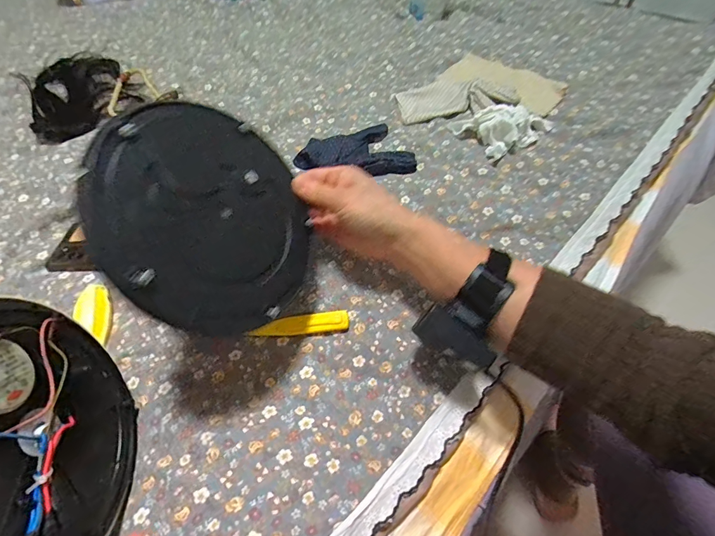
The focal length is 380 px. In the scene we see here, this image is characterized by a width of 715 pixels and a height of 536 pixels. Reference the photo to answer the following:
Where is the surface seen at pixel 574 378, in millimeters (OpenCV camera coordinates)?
(171, 87, 298)

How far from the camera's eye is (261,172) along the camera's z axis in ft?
1.125

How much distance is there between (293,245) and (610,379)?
0.280 m

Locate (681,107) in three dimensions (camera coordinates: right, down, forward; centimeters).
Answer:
(43.9, -21.8, 51.4)

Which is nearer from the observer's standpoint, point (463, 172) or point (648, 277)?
point (463, 172)

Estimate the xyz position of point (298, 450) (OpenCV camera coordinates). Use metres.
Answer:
(-0.052, 0.162, 0.336)

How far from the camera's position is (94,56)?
747mm

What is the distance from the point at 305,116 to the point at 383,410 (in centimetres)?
48.2

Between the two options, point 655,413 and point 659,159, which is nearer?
point 655,413

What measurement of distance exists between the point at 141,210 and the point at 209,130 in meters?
0.093

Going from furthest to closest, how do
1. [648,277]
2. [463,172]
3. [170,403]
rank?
[648,277]
[463,172]
[170,403]

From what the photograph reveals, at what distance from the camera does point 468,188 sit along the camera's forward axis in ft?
1.653

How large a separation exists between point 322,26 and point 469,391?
789mm

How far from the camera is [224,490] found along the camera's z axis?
313 millimetres

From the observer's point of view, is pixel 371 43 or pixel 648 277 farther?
pixel 648 277

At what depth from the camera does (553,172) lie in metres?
0.505

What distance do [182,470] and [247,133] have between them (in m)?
0.299

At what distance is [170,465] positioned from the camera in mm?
332

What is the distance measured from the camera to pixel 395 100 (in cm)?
62.6

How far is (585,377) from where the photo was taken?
291mm

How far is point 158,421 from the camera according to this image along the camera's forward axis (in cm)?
35.7

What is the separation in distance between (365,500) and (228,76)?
0.732m

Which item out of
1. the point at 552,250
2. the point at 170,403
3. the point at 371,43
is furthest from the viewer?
the point at 371,43
